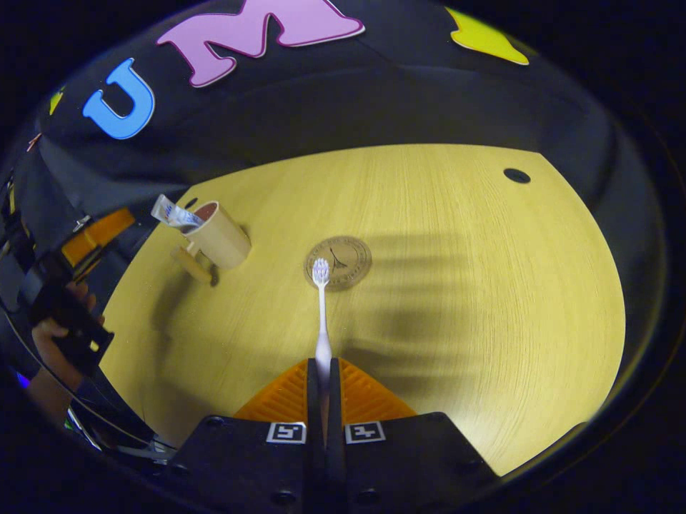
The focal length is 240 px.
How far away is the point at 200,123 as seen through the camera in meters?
0.40

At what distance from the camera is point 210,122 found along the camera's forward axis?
0.40 metres

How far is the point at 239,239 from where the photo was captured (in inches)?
13.35

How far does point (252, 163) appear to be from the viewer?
56.7 centimetres

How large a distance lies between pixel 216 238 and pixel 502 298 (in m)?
0.39

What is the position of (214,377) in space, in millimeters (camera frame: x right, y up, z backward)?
(-163, -179, -227)

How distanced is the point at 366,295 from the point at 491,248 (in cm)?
17.9

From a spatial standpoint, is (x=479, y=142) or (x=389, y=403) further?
(x=479, y=142)

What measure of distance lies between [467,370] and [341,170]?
0.44 m

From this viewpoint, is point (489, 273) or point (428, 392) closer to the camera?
point (428, 392)

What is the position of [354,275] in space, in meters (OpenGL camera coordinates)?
(0.015, -0.025, -0.279)

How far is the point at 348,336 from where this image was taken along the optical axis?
23.4cm

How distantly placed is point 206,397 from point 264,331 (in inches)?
5.47

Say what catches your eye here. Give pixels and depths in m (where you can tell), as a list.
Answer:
- round cork coaster [345, 258]: 0.300 m
- wooden desktop [462, 286]: 0.236 m
- toothbrush [322, 313]
- toothpaste tube [174, 213]: 0.257 m
- cup [219, 234]: 0.301 m

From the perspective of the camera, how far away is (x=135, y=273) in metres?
0.44

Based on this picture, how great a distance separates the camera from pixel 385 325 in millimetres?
232

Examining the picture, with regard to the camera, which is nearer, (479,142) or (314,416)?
(314,416)

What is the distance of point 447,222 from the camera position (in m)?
0.30
